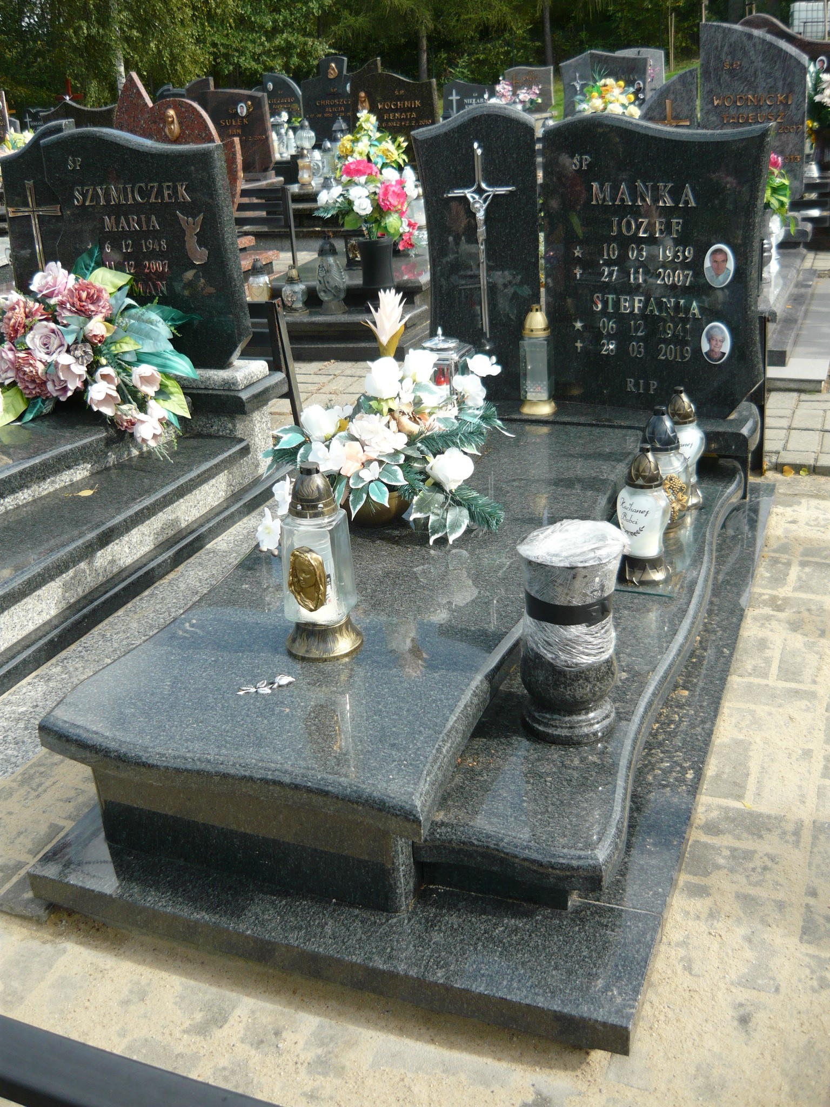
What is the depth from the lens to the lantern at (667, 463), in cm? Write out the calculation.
Edge pixels: (653, 410), (686, 510)
Actual size across the line of sight ≈ 25.9 cm
Size in pixels = √((686 − 653)² + (510 − 410)²) = 105 px
Focal length ≈ 1050 px
Depth = focal length × actual size / size in pixels = 1050 × 25.9 / 105 = 259.0 cm
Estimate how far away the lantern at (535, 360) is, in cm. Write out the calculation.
Edge pixels: (537, 304), (538, 416)
Actual size across the line of sight ≈ 33.4 cm
Size in pixels = √((538 − 537)² + (416 − 304)²) = 112 px
Depth = focal length × actual size / size in pixels = 1050 × 33.4 / 112 = 313.1 cm
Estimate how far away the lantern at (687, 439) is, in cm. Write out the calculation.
Edge pixels: (677, 385), (702, 504)
Actual size across the line of sight ≈ 31.1 cm
Size in pixels = √((702 − 677)² + (504 − 385)²) = 122 px
Depth = focal length × actual size / size in pixels = 1050 × 31.1 / 122 = 267.7 cm
